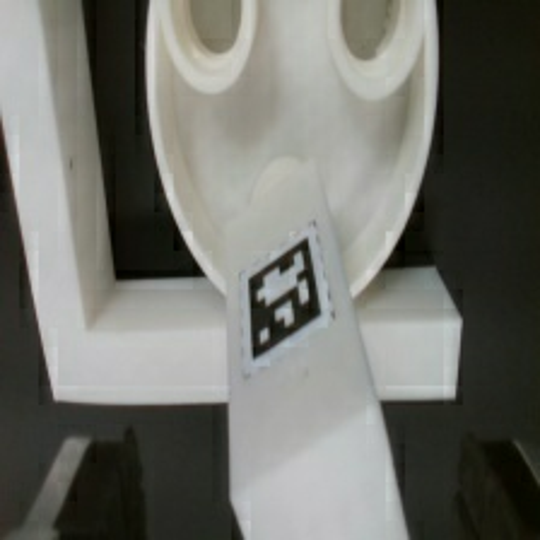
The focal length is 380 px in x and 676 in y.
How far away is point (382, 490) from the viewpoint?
0.089m

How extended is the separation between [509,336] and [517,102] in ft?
0.209

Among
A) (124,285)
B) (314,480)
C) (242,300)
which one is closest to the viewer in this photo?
(314,480)

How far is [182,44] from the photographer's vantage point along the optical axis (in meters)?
0.141

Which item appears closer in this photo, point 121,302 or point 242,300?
point 242,300

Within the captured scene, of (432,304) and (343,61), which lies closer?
(343,61)

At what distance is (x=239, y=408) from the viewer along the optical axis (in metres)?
0.099

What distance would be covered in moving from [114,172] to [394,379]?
134mm

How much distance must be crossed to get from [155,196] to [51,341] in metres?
0.055

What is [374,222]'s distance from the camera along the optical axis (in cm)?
16.4

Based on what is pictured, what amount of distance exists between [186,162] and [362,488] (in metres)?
0.109

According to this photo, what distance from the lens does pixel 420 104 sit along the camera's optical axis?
0.461 feet

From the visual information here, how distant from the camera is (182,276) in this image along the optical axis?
185 millimetres

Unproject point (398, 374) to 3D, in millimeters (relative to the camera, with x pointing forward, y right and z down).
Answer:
(158, 52, 25)

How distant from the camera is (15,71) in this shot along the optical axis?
0.138 meters

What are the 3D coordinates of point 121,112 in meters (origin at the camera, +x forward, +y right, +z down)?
(0.169, -0.067, -0.038)

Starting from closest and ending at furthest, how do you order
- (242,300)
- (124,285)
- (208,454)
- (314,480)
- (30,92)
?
(314,480)
(242,300)
(30,92)
(124,285)
(208,454)

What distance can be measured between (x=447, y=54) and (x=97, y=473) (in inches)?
6.06

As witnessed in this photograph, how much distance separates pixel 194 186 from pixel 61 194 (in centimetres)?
5.1

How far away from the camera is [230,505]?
21.5 centimetres

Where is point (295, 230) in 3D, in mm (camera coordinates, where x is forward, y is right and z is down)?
(123, 7, -6)

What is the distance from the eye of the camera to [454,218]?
17.4cm

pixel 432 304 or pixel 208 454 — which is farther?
pixel 208 454
